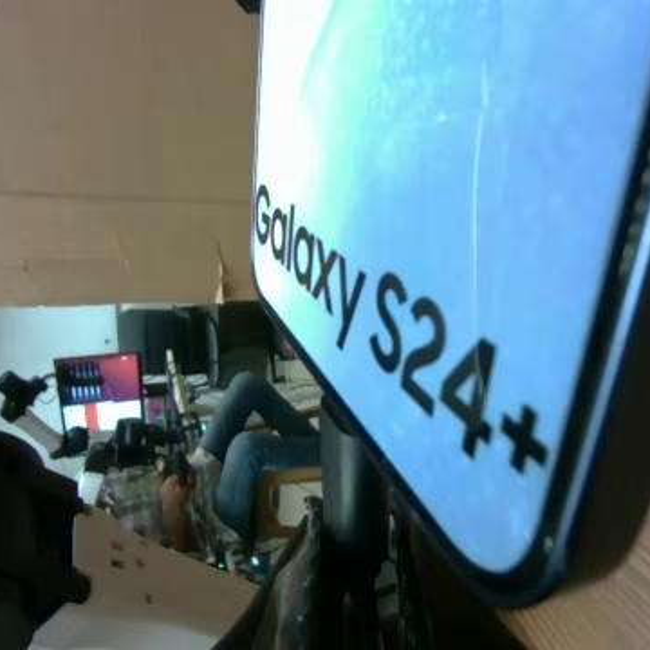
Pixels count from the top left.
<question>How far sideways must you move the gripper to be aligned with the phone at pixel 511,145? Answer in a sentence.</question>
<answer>The lateral offset of the phone at pixel 511,145 from the gripper fingertips is 0.009 m right.</answer>
